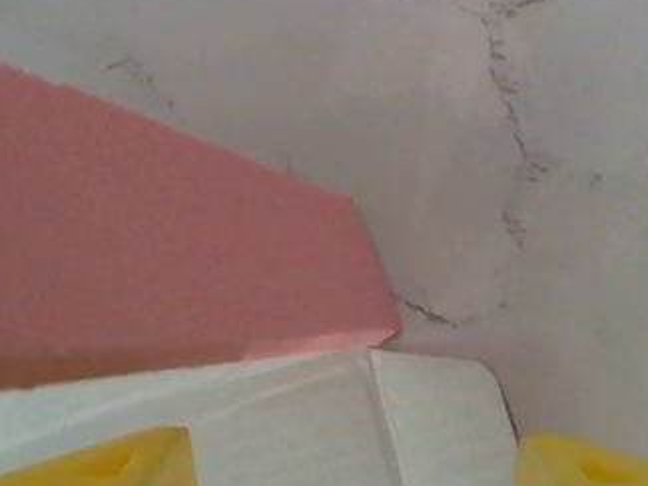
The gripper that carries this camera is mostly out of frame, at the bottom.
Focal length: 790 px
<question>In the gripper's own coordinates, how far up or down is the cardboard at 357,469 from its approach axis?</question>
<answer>down 38mm</answer>
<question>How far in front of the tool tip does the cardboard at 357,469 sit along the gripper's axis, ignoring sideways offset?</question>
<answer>~38mm</answer>
